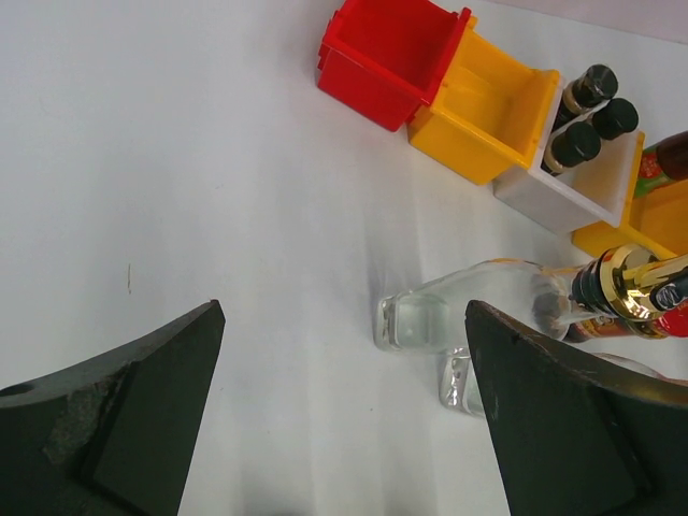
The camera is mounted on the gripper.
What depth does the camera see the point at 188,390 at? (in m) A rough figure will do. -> Estimated at 0.12 m.
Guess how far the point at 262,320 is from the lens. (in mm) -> The camera is 386 mm from the point at 262,320.
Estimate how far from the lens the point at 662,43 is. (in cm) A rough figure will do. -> I'd say 68 cm.
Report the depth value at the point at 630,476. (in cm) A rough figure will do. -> The point at 630,476 sits about 6 cm away.
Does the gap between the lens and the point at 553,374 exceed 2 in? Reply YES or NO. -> YES
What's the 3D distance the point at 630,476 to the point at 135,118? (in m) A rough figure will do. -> About 0.44 m apart.
